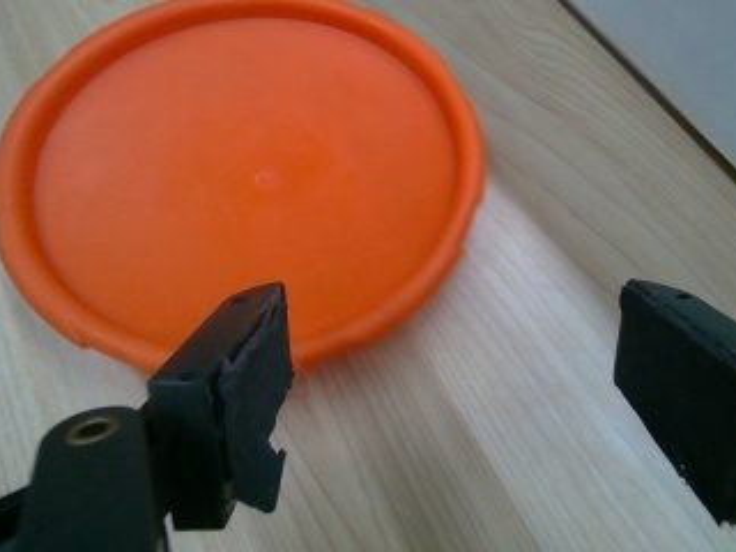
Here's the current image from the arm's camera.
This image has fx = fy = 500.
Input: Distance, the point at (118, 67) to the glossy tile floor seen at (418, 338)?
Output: I don't see any glossy tile floor in this image.
Input: Point to a disc, then give the depth in inches.
Output: (247, 173), 6.8 inches
